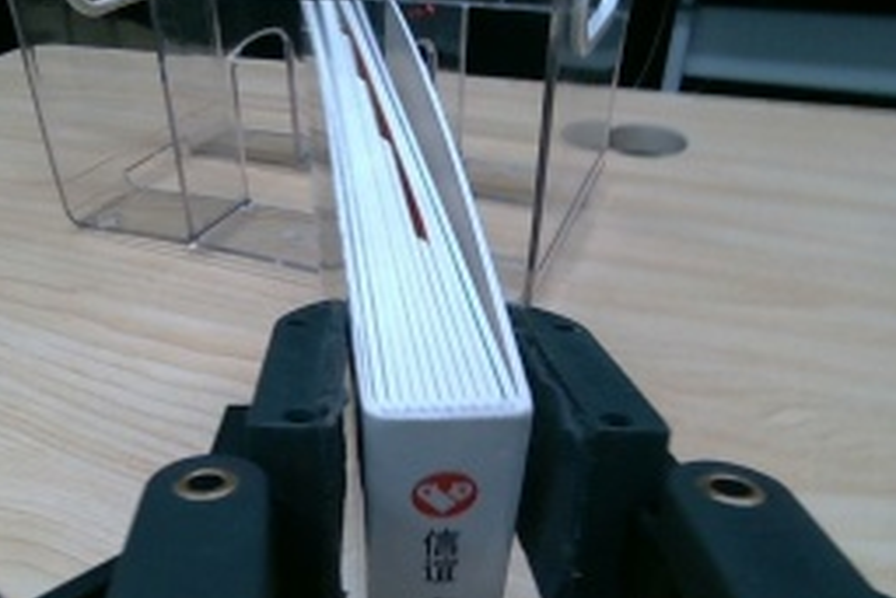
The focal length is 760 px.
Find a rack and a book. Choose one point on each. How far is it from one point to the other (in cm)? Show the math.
Rack: at (197, 117), depth ≈ 33.6 cm
Book: at (414, 271), depth ≈ 9.8 cm
Difference across the image ≈ 12.0 cm
Depth difference = 33.6 - 9.8 = 23.8 cm
Distance = √(difference across the image² + depth difference²) = √(12.0² + 23.8²) = 26.7 cm
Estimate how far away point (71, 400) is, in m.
0.278
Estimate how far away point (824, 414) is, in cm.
25.0
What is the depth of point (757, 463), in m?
0.234
